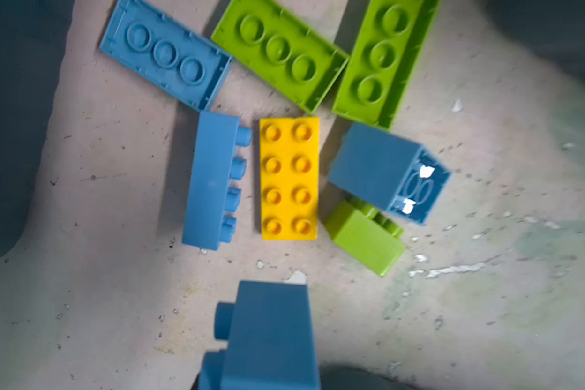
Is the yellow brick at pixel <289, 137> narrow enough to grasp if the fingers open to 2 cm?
no
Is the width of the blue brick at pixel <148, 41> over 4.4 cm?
no
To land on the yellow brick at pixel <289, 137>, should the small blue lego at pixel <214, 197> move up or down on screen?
up
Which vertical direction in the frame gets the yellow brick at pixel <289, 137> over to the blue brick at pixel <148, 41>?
up
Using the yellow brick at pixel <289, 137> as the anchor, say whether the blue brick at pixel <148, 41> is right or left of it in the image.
left
